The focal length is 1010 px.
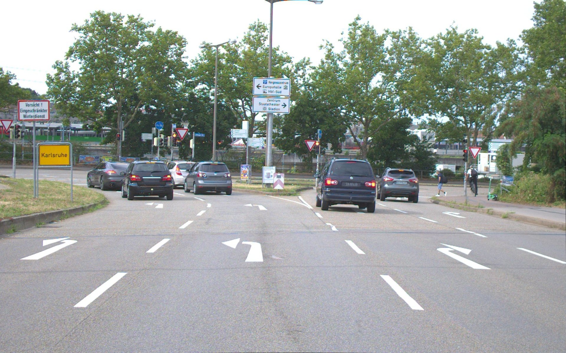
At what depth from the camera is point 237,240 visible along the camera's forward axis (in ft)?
60.8

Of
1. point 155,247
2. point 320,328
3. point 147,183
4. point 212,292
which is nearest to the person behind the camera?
point 320,328

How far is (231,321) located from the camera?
9163 mm

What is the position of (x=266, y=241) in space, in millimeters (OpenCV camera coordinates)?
(-255, 1234, 18191)

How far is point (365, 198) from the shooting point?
105ft

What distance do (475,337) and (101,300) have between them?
3.94 metres

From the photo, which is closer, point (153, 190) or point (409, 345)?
point (409, 345)

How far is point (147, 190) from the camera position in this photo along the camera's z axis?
129 feet

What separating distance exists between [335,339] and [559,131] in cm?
3555

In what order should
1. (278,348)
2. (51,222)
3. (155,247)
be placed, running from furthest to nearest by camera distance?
1. (51,222)
2. (155,247)
3. (278,348)

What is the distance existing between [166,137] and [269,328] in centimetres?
6656

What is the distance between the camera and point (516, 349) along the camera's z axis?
26.8ft

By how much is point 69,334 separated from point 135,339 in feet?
1.86

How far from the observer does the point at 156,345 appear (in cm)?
810

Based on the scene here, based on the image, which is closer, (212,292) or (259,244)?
(212,292)

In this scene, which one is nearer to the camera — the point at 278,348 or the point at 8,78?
the point at 278,348

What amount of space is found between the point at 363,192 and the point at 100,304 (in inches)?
876

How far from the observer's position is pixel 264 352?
307 inches

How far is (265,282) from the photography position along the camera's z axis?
1201 centimetres

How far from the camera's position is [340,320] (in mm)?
9356

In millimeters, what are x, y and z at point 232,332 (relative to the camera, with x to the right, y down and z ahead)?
(-414, 1347, 8557)

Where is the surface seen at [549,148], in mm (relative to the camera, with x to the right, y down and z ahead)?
(11646, -1070, 43910)

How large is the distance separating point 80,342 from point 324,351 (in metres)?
1.96
